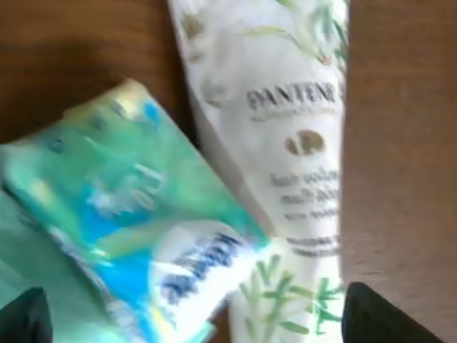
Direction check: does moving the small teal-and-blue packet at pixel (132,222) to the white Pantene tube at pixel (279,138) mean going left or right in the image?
right
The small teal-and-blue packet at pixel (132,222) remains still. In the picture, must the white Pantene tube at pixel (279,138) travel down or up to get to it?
down
